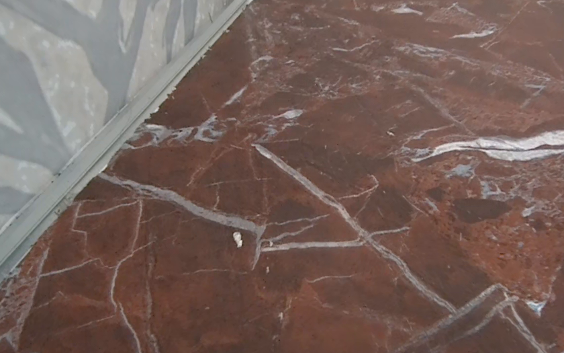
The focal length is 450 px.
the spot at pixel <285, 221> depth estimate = 0.232 meters
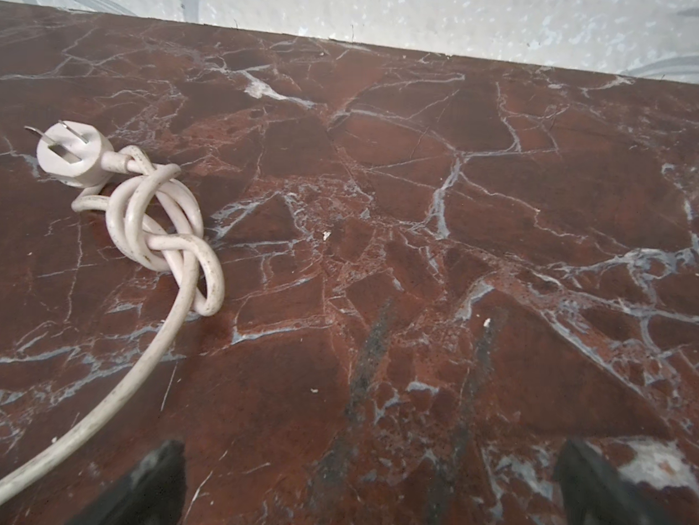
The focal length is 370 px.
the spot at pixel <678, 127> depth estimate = 0.294 meters
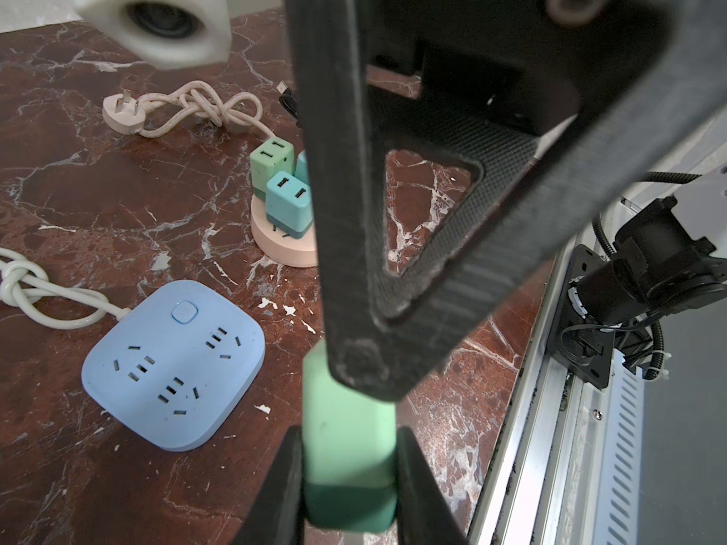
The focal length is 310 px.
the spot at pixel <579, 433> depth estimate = 0.309 meters
